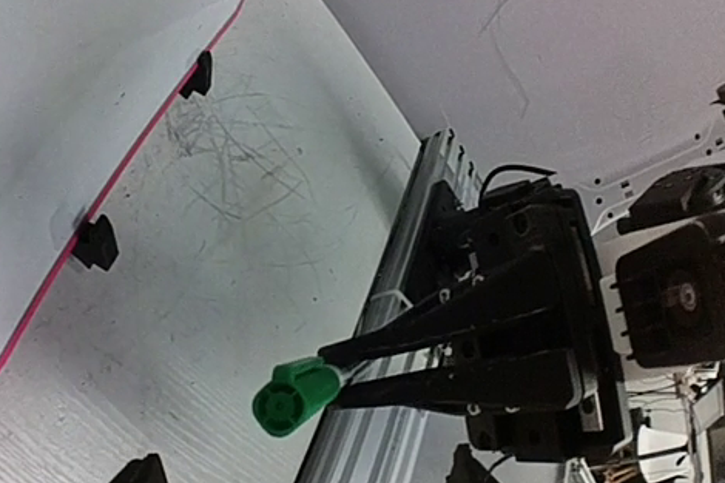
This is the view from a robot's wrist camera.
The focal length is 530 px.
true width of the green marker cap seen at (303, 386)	0.016 m
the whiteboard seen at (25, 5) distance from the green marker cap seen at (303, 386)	0.147 m
